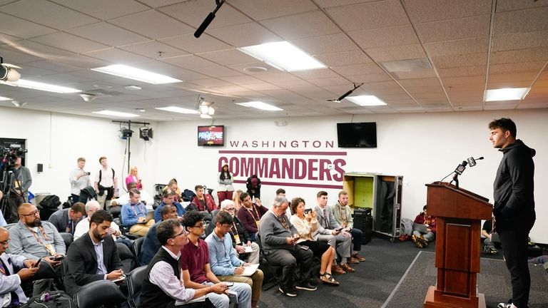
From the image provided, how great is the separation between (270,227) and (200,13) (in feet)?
9.52

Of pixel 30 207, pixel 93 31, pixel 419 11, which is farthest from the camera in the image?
pixel 30 207

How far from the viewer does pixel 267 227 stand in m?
4.92

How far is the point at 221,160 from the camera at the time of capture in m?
12.0

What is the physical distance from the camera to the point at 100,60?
15.0 ft

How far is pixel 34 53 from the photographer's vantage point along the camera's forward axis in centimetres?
425

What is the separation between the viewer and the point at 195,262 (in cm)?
341

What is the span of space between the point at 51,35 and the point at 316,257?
15.1 feet

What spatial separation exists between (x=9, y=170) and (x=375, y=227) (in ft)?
24.7

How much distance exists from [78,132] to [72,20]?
29.1 feet

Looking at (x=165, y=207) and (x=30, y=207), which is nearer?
(x=30, y=207)

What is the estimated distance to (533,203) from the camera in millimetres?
3004

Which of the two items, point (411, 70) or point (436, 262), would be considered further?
point (411, 70)

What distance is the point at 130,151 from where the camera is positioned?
40.8ft

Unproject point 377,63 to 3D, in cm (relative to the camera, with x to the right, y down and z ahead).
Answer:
(123, -108, 445)

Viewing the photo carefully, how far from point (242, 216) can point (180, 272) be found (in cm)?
294

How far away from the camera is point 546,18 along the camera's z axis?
9.59 ft

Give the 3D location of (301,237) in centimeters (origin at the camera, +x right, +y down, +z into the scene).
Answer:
(40, 122, 552)

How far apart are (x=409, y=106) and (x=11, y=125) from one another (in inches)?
382

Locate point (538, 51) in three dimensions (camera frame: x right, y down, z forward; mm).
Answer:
(2674, -1036, 3801)

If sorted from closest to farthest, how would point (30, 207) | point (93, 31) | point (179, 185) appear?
point (93, 31)
point (30, 207)
point (179, 185)

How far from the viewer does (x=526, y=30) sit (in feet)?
10.5

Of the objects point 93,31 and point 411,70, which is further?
point 411,70
